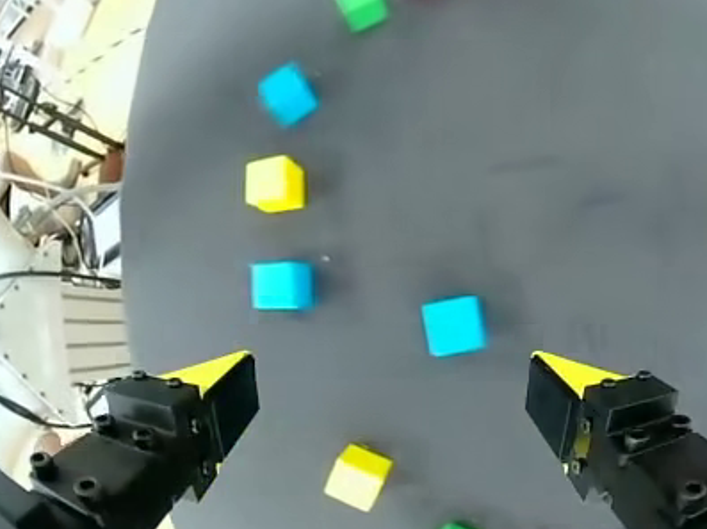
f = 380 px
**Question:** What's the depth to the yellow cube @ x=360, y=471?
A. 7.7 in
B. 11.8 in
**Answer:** A

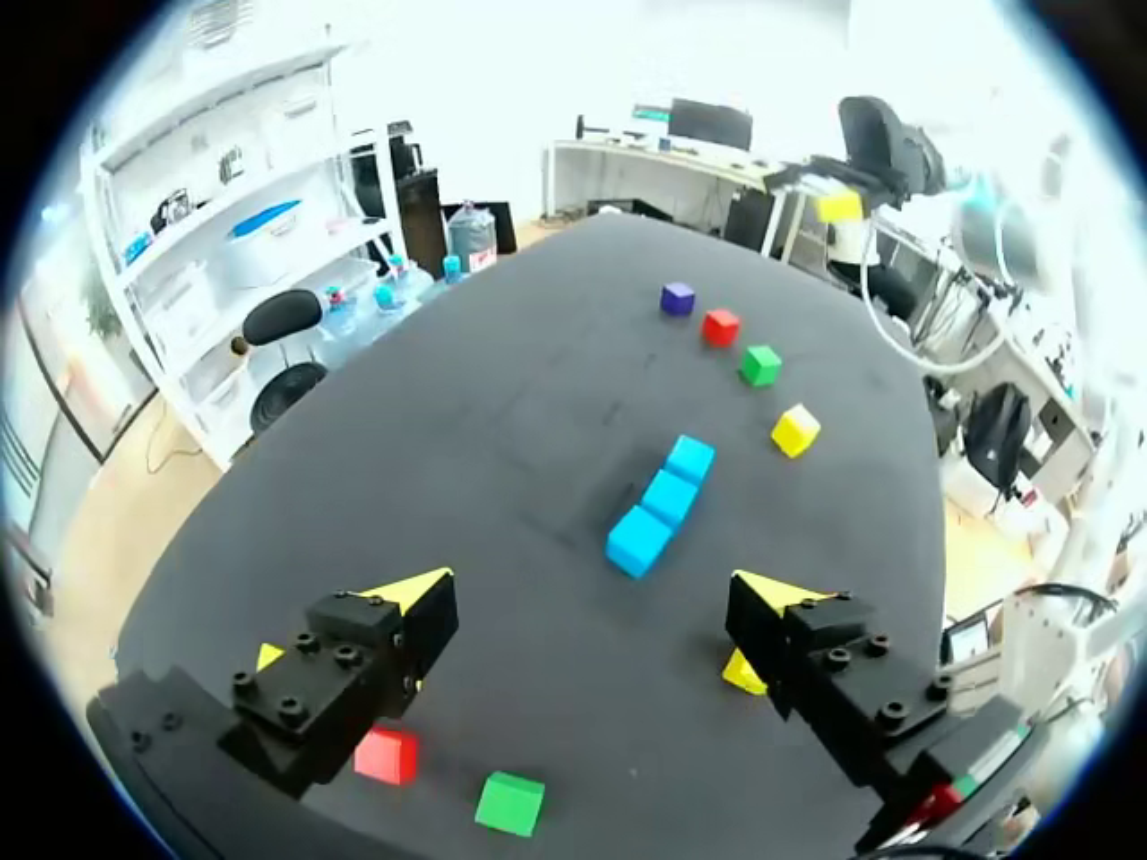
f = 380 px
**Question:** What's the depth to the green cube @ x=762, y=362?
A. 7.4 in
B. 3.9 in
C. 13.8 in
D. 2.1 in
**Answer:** C

